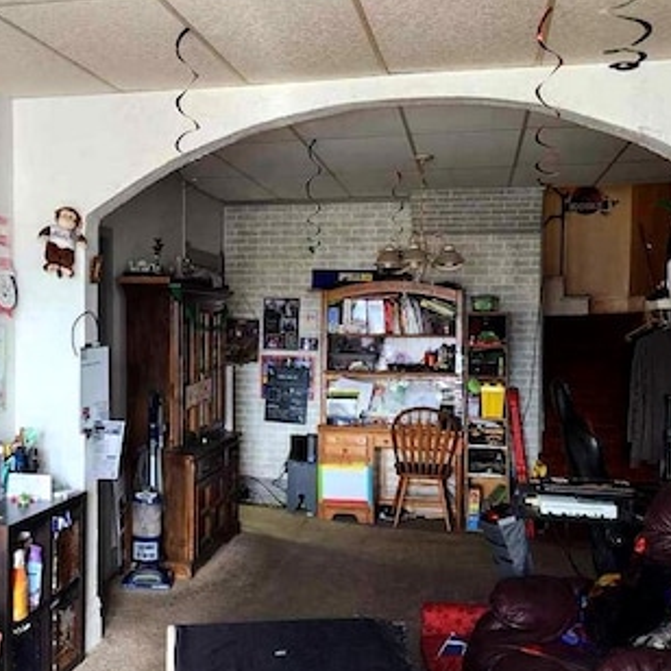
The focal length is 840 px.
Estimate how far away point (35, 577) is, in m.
3.295
